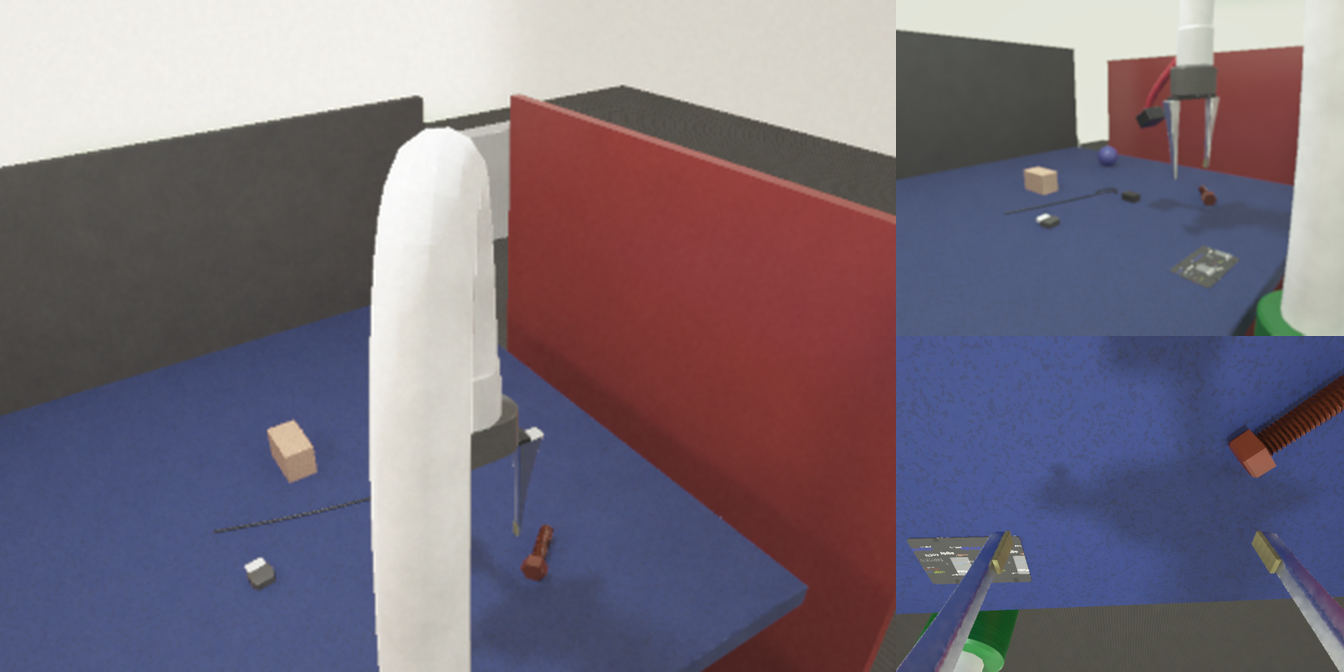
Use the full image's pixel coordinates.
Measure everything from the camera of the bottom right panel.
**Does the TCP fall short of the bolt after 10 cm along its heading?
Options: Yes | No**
No

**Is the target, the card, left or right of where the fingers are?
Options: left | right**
left

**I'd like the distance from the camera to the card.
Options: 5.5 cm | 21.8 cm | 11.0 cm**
21.8 cm

